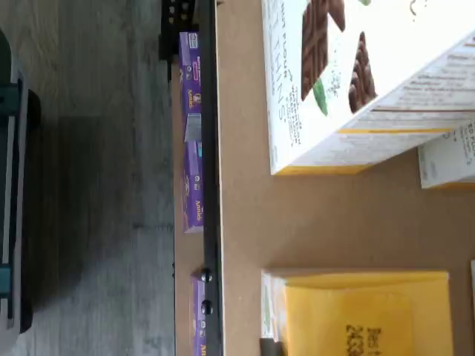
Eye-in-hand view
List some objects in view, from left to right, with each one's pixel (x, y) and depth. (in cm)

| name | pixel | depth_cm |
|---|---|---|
| gray plastic cart | [20, 107] | 62.0 |
| purple box | [189, 58] | 72.9 |
| purple box | [192, 178] | 70.3 |
| purple box | [199, 343] | 67.0 |
| white chocolate thins box | [352, 86] | 14.8 |
| white chocolate thins box | [447, 160] | 24.9 |

